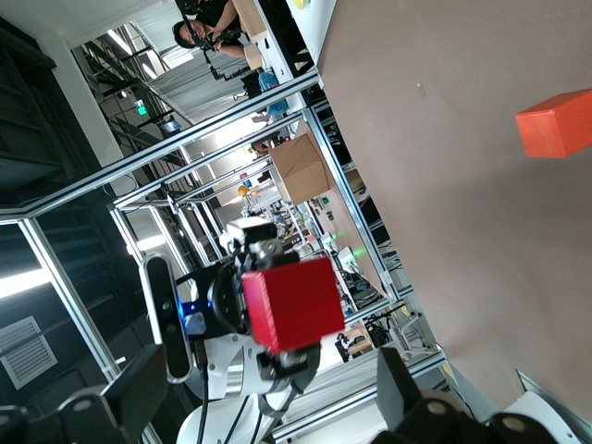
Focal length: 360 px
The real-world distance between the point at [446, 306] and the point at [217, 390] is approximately 89.9 centimetres.
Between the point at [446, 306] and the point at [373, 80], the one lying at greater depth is the point at [446, 306].
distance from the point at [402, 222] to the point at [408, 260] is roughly 20.3 centimetres
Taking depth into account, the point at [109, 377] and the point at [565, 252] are 140.9 centimetres apart.
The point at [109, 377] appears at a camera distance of 127.6 centimetres.
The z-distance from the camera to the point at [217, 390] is 32.9 centimetres.
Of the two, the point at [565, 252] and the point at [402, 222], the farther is the point at [402, 222].
